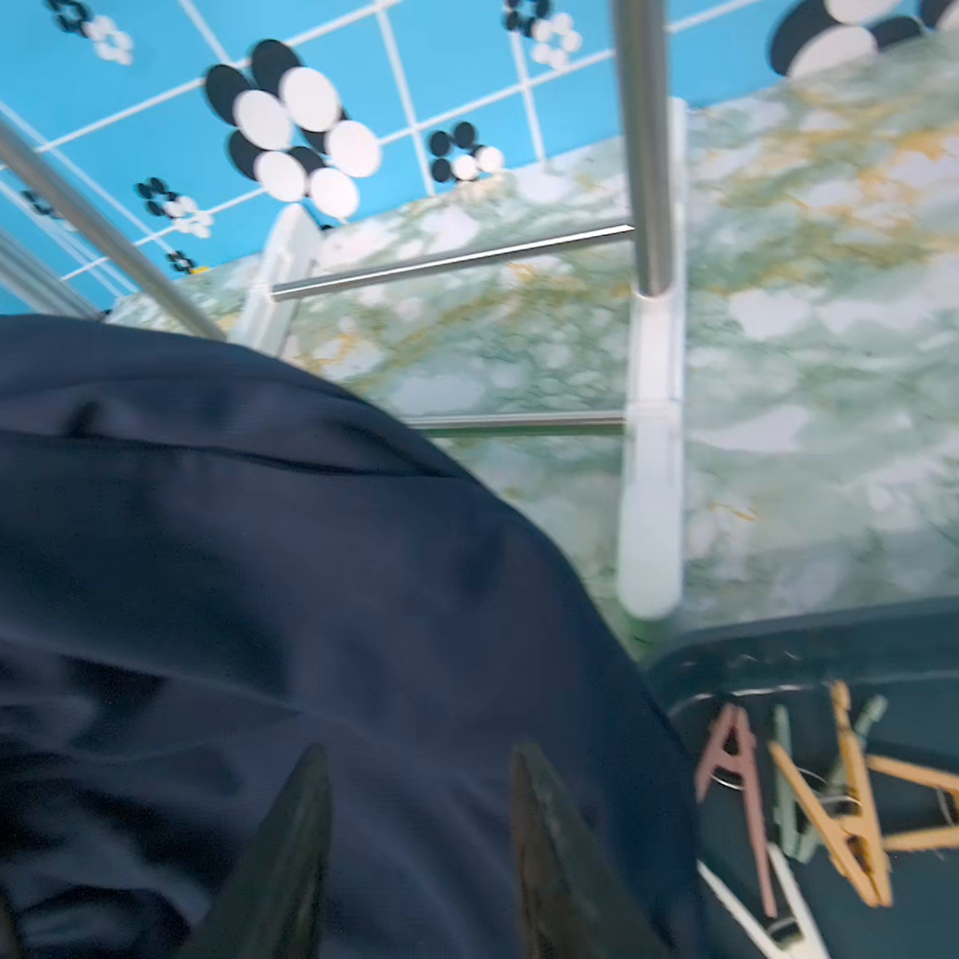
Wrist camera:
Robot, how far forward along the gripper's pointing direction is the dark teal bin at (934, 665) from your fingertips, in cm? 11.9 cm.
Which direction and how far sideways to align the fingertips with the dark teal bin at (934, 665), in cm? Right: 23.9 cm.
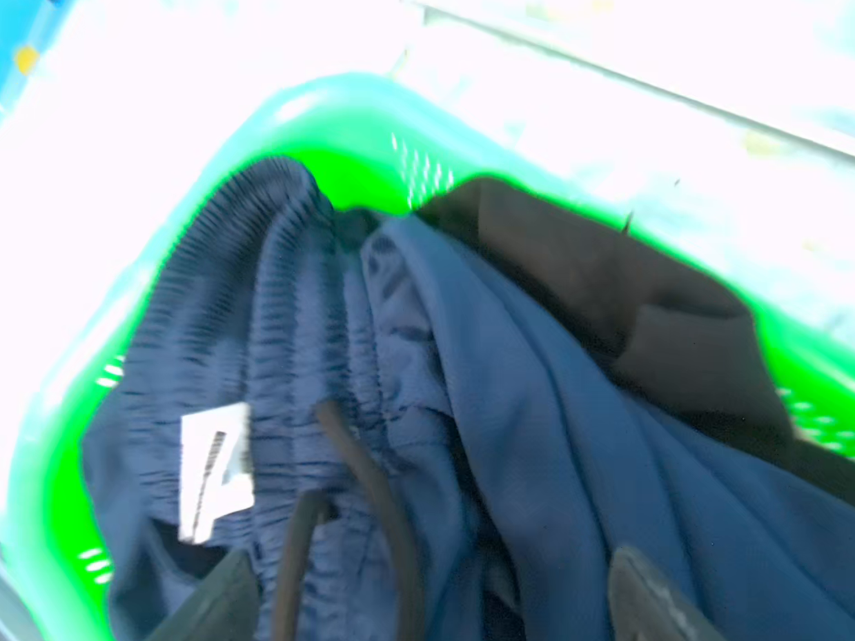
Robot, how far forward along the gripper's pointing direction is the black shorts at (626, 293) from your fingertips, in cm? 8.0 cm.
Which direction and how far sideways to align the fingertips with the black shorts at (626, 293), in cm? Right: 6.9 cm.
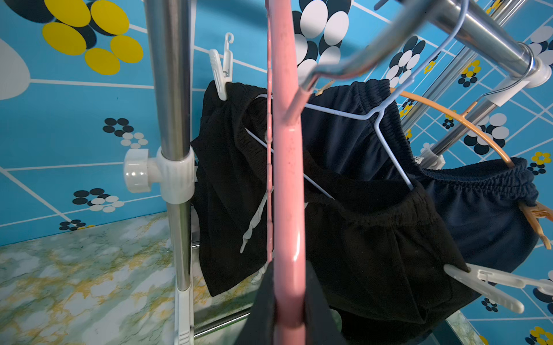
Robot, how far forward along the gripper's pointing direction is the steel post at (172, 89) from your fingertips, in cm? 5.4 cm.
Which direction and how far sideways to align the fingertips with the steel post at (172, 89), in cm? Left: 6.5 cm.
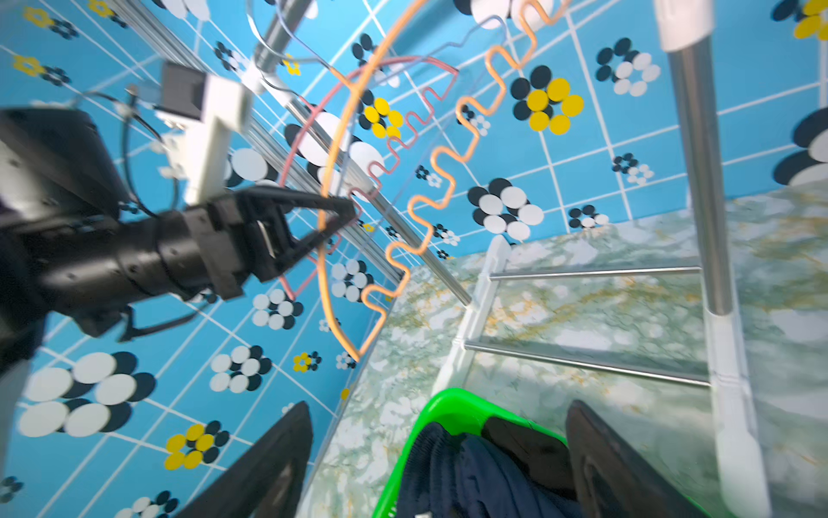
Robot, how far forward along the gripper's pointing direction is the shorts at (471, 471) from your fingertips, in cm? 12.8 cm.
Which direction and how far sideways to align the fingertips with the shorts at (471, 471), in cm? Right: 4.5 cm.
